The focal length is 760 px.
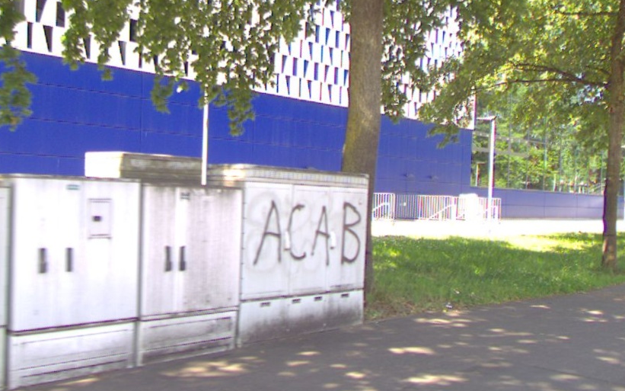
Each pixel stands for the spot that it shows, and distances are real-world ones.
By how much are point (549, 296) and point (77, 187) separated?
8947 millimetres

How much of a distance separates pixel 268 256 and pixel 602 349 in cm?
347

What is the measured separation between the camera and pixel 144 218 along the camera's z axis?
5.97 metres

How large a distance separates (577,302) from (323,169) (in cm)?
581

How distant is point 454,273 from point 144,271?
964cm

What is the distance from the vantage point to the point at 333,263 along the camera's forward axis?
26.2 feet

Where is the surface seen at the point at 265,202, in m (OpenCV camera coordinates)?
(-0.46, 0.06, 7.10)

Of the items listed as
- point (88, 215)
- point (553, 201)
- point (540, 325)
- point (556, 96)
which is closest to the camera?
point (88, 215)

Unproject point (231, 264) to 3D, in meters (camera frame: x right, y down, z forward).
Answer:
(-0.73, 0.59, 6.71)

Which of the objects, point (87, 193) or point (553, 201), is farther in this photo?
point (553, 201)

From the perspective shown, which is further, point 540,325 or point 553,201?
point 553,201

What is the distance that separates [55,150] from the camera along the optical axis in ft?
71.9

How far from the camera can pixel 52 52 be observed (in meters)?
21.5

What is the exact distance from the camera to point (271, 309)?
7189 mm

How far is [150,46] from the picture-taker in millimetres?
10819

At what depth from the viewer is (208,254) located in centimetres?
649

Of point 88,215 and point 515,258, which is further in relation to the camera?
point 515,258

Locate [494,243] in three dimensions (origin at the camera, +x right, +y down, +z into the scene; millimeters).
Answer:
(4772, 1258, 21709)

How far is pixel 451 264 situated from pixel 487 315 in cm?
616

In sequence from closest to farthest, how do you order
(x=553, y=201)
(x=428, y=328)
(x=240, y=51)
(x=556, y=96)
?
1. (x=428, y=328)
2. (x=240, y=51)
3. (x=556, y=96)
4. (x=553, y=201)

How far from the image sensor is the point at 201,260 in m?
6.39

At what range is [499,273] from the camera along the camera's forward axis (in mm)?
14893

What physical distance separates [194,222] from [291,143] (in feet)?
81.3
